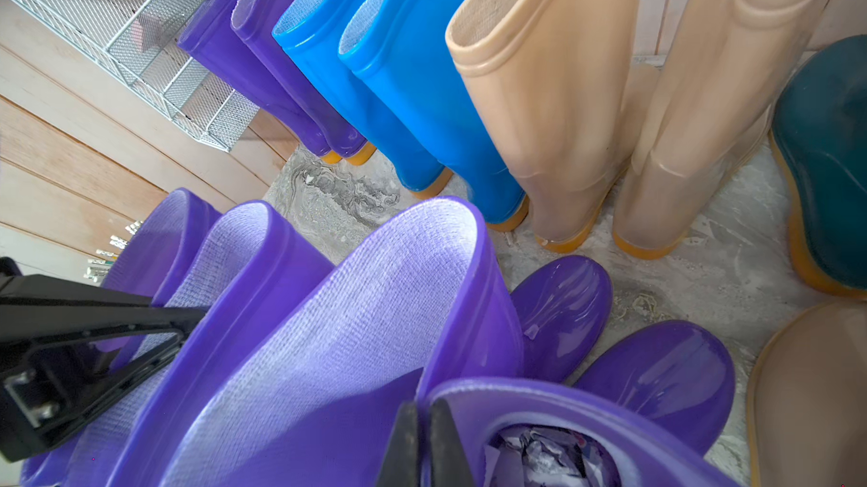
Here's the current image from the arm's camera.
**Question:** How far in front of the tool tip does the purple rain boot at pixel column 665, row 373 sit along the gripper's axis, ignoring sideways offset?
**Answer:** 116 millimetres

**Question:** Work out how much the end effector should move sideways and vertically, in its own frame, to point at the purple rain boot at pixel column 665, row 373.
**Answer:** right by 184 millimetres; down by 110 millimetres

